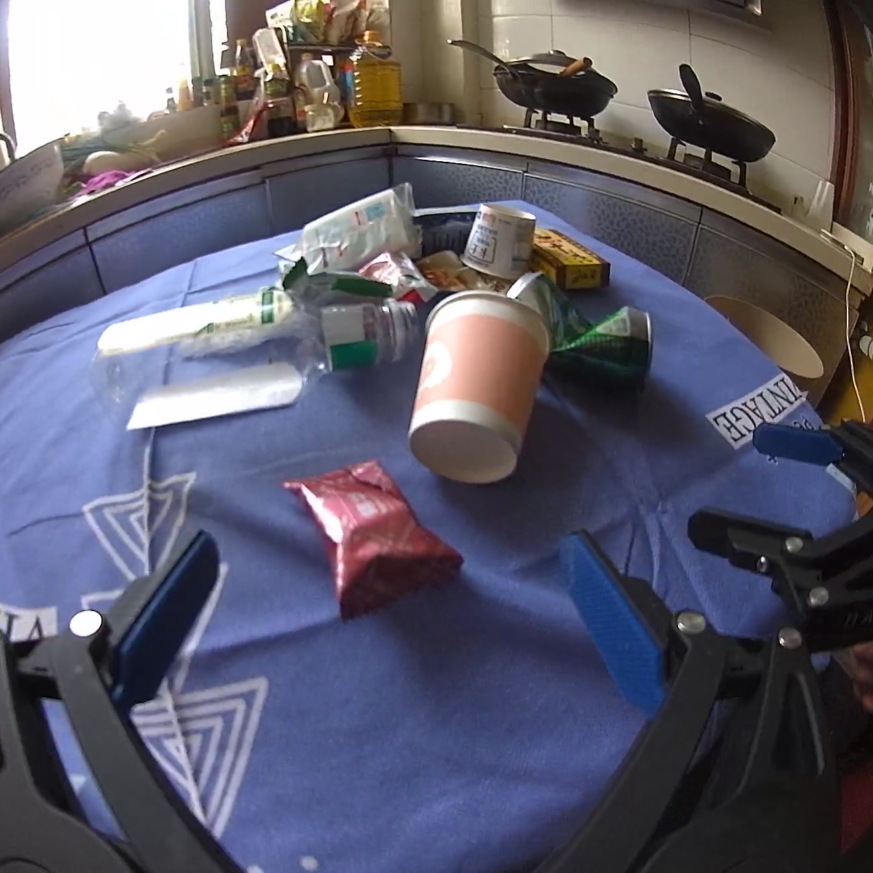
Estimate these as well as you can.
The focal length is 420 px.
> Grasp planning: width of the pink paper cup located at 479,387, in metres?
The pink paper cup located at 479,387: about 0.058 m.
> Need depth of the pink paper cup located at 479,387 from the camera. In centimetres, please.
18.3 cm or so.
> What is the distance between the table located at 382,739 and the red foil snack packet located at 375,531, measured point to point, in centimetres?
It comes to 8.8 cm.
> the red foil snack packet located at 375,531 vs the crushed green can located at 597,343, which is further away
The crushed green can is the farther one.
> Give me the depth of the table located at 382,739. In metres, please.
Roughly 0.130 m.
